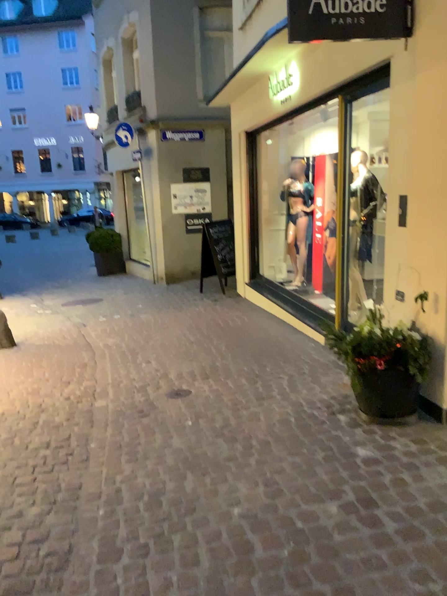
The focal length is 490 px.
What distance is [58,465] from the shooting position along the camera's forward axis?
2.75 metres

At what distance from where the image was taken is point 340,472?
8.10ft

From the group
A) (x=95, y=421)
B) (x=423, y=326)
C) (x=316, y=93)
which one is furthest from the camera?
(x=316, y=93)

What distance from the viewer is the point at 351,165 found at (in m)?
4.26

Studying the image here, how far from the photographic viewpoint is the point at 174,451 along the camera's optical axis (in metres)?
2.84

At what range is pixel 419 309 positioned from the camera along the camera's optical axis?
3.14m

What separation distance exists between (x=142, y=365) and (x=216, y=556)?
2.76 metres

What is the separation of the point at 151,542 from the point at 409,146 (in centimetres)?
258

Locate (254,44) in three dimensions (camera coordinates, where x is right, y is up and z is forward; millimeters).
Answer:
(306, 2421, 4832)

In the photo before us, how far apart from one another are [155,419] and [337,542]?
5.38 ft

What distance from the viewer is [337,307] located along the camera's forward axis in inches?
182

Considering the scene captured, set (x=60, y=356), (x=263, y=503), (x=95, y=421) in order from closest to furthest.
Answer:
(x=263, y=503) < (x=95, y=421) < (x=60, y=356)

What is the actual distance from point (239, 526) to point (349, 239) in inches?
114

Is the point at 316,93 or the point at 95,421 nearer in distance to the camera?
the point at 95,421

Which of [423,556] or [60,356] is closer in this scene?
[423,556]

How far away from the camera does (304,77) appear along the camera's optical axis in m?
4.49

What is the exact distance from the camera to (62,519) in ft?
7.34

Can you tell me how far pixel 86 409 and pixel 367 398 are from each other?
1952mm

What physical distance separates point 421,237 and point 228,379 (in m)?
1.86

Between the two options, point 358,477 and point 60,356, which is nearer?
point 358,477

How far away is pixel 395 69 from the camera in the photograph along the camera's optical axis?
314 centimetres

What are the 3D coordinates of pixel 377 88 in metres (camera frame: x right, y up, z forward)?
(1.13, 1.48, 3.59)

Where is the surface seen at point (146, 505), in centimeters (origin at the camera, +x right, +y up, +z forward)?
(-36, -100, 232)
